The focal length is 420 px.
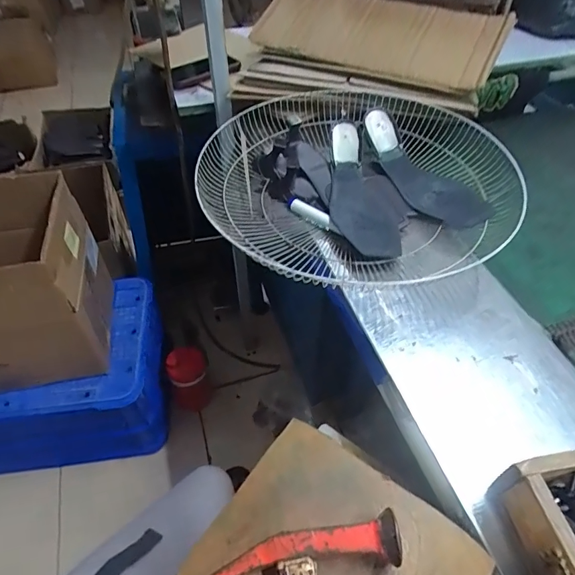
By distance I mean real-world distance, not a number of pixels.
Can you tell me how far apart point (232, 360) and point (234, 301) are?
0.669 ft

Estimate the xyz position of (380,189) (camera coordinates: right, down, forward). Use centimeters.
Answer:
(13.8, -14.5, 62.2)

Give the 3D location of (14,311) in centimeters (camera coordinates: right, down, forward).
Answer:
(-49.2, 4.3, 75.2)

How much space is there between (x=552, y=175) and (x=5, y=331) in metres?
1.05

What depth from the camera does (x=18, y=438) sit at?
39.53 inches

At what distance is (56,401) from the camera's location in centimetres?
95.6

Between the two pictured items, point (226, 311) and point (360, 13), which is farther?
point (226, 311)

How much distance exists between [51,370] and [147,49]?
72.8 cm

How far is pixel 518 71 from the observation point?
88.5 centimetres

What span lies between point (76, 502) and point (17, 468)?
182mm

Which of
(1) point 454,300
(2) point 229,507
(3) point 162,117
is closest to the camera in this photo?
(2) point 229,507

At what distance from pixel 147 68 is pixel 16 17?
1295mm

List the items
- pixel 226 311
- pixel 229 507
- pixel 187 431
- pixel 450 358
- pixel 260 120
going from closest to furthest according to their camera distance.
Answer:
pixel 229 507 < pixel 450 358 < pixel 260 120 < pixel 187 431 < pixel 226 311

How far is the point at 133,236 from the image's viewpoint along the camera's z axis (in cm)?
164.4

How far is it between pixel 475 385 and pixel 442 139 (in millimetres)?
401

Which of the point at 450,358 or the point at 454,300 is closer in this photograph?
the point at 450,358

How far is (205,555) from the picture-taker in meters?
0.31

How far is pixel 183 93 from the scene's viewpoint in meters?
0.84

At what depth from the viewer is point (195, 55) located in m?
0.85

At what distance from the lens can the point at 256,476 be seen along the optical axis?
344mm

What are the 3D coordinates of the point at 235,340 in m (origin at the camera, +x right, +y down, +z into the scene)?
(-0.187, 0.189, 1.502)

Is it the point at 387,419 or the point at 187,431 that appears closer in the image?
the point at 387,419

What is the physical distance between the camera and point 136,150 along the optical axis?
3.160 ft
